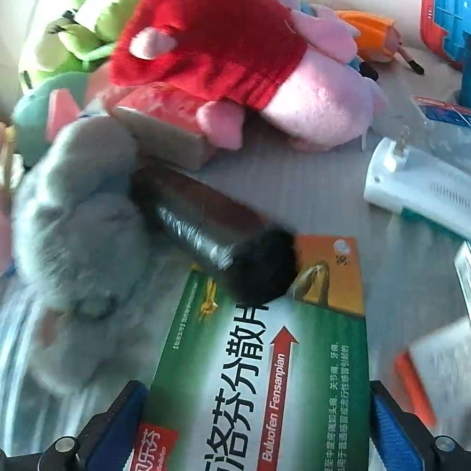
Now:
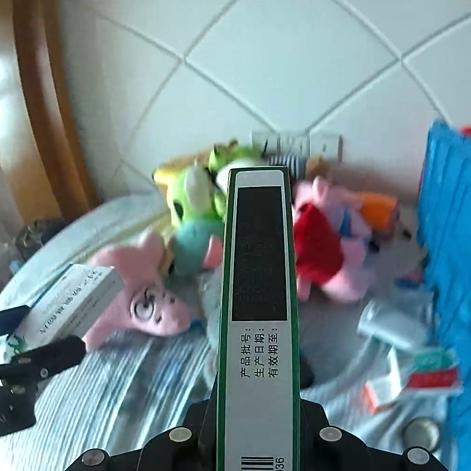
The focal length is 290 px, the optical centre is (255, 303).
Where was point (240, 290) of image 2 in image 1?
moved
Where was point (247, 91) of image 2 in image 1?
out of view
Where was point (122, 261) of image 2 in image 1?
out of view
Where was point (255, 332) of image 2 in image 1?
moved
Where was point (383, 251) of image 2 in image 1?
[385, 79]
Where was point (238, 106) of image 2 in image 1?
out of view
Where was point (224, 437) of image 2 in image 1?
moved
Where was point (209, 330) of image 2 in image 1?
[21, 257]
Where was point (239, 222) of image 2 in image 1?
moved
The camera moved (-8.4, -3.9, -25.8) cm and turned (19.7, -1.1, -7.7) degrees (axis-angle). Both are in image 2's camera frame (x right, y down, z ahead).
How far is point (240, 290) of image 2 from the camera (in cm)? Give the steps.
In image 1: it moved, so can't triangulate
Depth by eye: about 7.3 cm
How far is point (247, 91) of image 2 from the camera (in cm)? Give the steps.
In image 1: out of view, so can't triangulate
Depth by eye: about 65.0 cm
